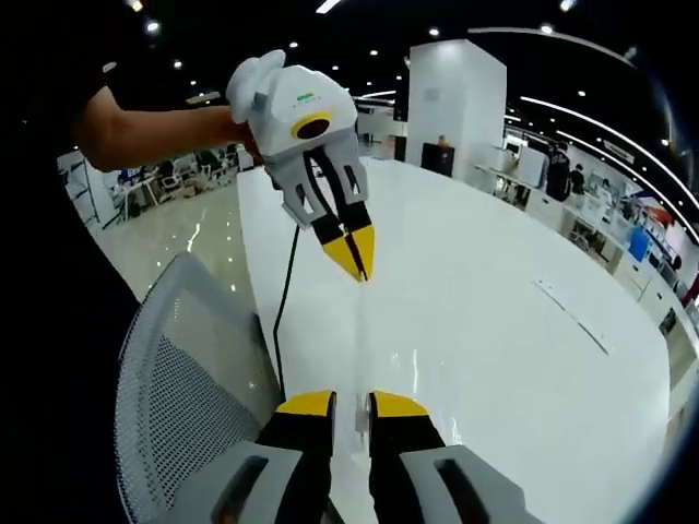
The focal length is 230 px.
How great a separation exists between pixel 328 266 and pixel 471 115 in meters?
2.696

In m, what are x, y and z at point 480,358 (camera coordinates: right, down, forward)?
(0.193, 0.115, 0.292)

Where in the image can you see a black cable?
(285,294)

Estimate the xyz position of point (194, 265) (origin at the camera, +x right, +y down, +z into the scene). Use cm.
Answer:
(-21.9, -2.2, 27.3)

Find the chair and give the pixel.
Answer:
(186, 382)

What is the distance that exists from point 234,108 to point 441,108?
296.4 centimetres

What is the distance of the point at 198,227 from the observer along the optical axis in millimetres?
2651

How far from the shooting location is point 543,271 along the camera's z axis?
18.88 inches

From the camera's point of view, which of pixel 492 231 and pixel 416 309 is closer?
pixel 416 309

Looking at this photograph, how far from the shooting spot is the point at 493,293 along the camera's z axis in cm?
40.9

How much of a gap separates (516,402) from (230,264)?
7.229 ft

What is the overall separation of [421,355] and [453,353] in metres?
0.052

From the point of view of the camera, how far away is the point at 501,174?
1.878 meters

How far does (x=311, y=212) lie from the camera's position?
0.681 ft

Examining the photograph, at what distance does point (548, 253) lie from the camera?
1.855 feet

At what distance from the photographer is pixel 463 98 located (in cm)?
171.5

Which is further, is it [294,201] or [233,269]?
[233,269]

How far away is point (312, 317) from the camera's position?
1.169 feet

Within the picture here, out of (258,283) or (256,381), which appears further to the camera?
(258,283)

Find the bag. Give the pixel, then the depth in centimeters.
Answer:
(358, 338), 32.6 centimeters
